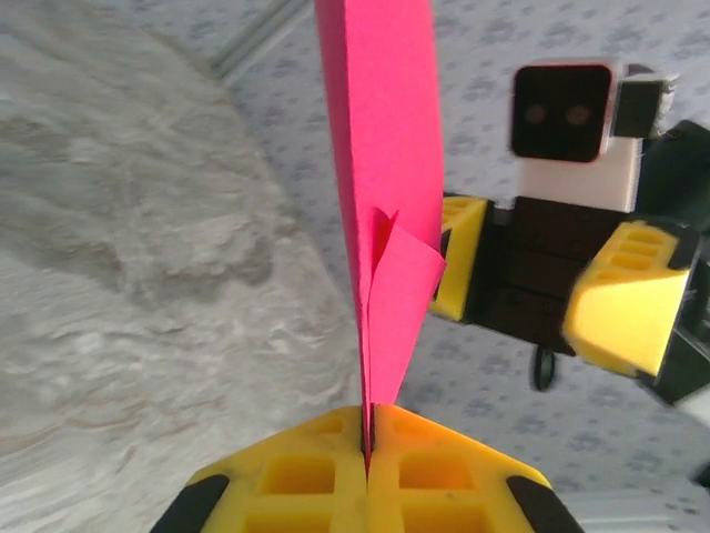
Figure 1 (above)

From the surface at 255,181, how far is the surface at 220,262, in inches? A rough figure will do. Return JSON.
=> {"answer_in": 8}
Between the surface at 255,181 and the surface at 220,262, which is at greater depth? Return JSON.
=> {"answer": "surface at 255,181"}
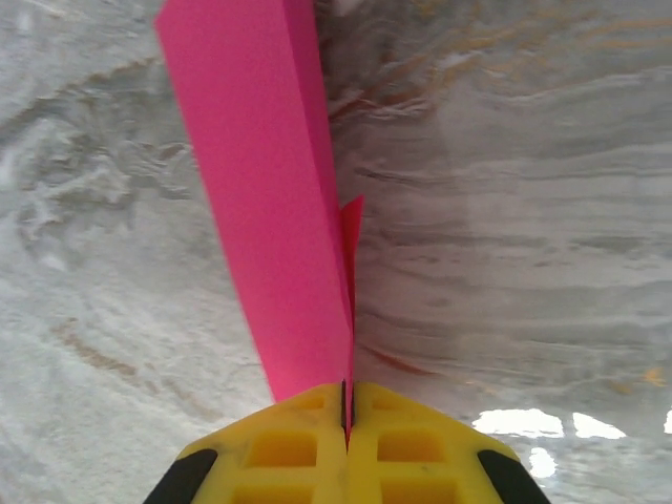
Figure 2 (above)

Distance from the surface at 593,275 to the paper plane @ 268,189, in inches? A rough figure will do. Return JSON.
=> {"answer_in": 4}
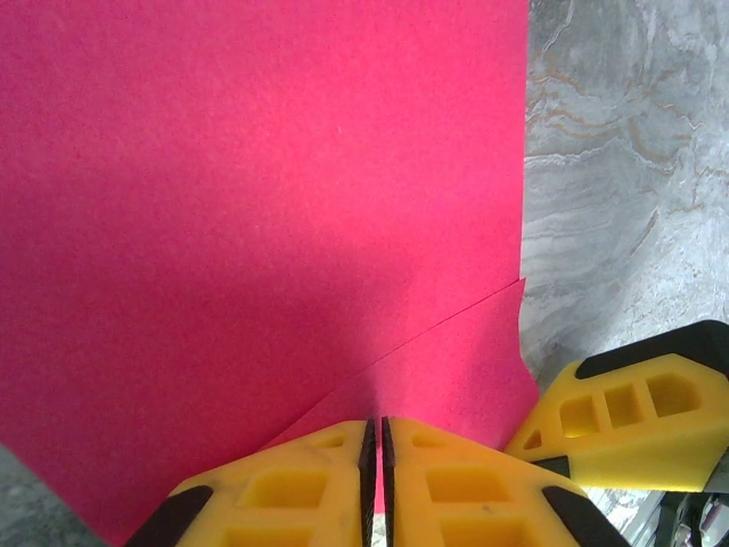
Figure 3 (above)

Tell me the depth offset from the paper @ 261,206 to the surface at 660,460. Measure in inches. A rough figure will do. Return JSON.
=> {"answer_in": 2}
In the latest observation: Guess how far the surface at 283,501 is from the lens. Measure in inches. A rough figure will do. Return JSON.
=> {"answer_in": 3}
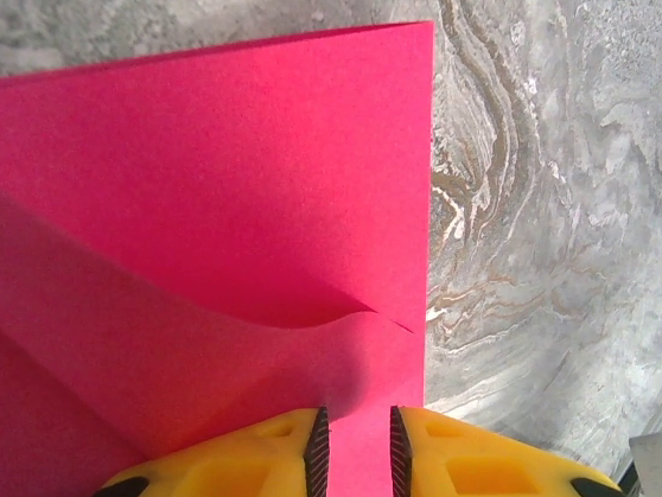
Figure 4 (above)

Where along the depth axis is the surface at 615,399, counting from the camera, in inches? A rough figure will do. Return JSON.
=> {"answer_in": 12}
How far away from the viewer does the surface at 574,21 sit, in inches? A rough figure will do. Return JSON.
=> {"answer_in": 5}
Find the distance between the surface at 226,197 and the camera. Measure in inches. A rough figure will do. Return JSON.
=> {"answer_in": 3}
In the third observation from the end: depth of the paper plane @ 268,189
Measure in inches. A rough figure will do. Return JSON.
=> {"answer_in": 5}
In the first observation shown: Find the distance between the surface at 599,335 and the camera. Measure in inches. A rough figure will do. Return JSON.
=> {"answer_in": 5}
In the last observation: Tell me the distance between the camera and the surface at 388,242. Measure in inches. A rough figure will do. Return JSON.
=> {"answer_in": 4}
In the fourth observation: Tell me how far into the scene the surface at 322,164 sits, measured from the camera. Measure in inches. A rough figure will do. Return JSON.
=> {"answer_in": 3}
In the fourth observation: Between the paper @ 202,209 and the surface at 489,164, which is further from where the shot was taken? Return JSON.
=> {"answer": "surface at 489,164"}
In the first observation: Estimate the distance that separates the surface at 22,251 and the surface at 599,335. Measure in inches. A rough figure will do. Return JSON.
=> {"answer_in": 15}
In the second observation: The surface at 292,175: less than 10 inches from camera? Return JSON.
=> {"answer": true}
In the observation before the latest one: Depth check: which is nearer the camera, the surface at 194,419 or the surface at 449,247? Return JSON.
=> {"answer": "surface at 194,419"}
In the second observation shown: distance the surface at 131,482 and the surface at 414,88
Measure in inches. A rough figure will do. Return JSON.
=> {"answer_in": 9}
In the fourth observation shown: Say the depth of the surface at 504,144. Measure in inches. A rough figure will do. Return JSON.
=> {"answer_in": 5}
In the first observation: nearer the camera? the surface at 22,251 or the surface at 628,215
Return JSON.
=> {"answer": "surface at 628,215"}
